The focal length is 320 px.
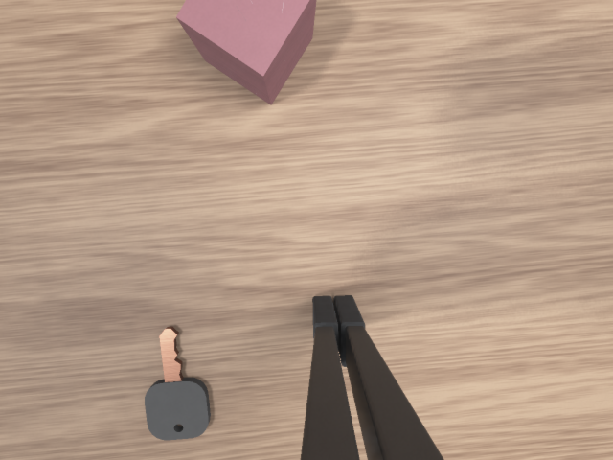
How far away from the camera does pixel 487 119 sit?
0.434 ft

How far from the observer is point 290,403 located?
0.14 meters

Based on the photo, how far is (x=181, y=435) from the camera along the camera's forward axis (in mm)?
138

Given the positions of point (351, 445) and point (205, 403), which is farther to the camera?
point (205, 403)

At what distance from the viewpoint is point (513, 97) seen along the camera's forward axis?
0.432 feet

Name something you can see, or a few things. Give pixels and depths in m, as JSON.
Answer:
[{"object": "block", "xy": [251, 38], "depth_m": 0.097}, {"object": "key", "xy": [176, 398], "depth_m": 0.137}]

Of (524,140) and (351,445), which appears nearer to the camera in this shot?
(351,445)

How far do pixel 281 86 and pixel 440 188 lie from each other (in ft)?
0.26

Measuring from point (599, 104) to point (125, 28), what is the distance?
196 mm

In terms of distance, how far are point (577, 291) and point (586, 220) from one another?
3.2 centimetres

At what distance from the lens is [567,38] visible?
13.0cm

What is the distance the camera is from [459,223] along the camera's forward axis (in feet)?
0.45

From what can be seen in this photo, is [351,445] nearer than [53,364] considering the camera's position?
Yes

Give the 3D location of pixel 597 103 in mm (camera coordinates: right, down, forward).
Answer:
(122, -53, 133)

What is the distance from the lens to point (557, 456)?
0.15 metres

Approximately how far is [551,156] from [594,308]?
0.233 feet

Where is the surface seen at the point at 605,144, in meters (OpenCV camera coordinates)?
(0.127, -0.036, 0.135)

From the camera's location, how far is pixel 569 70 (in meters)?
0.13
